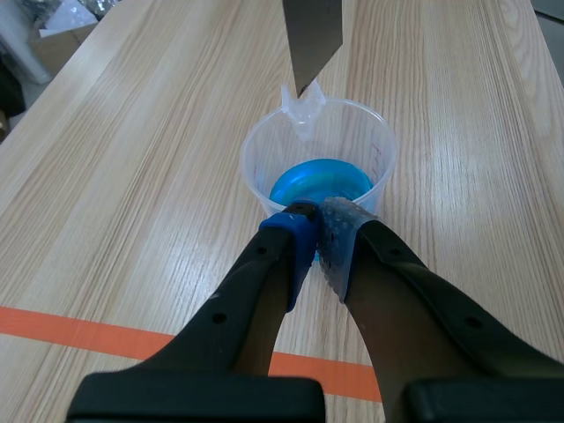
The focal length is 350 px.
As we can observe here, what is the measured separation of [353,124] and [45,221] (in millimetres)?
300

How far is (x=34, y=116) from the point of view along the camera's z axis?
43.4cm

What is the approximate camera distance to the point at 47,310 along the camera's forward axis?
0.898ft

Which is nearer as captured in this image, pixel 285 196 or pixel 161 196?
pixel 285 196

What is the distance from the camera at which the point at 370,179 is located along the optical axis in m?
0.247

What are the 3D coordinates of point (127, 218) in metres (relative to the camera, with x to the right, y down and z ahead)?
(-0.144, 0.001, 0.315)

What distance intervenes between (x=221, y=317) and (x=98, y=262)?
26.7 cm

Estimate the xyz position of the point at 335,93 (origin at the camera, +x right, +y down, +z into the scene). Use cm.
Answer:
(5.4, -13.3, 37.0)

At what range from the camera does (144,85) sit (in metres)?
0.436

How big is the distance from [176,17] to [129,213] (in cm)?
37.1

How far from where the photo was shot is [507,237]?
0.251 meters

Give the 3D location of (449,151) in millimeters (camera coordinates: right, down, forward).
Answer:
(145, -59, 304)

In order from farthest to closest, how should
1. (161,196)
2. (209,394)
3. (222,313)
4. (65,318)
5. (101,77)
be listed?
1. (101,77)
2. (161,196)
3. (65,318)
4. (222,313)
5. (209,394)

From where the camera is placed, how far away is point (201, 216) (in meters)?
0.305

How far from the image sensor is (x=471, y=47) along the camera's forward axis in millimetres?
382

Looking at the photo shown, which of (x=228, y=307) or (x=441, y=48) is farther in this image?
(x=441, y=48)

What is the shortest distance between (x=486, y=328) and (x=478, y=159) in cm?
27.2

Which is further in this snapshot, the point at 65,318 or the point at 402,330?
the point at 65,318

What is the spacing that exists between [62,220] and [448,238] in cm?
34.2

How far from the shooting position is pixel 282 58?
0.422 metres

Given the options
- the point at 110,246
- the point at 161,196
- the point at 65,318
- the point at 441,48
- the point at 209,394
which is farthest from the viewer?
the point at 441,48

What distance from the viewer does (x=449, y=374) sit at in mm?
64

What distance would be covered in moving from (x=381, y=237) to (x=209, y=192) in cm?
24.5
